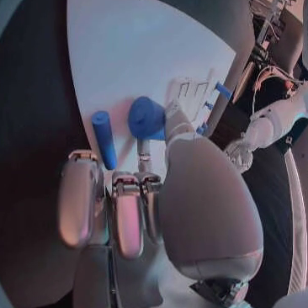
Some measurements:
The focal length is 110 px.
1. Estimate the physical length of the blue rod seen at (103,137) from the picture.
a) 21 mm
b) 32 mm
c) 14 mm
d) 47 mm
d
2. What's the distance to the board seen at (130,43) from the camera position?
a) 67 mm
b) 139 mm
a
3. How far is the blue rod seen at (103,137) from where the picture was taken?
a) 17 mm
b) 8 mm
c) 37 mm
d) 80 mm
d
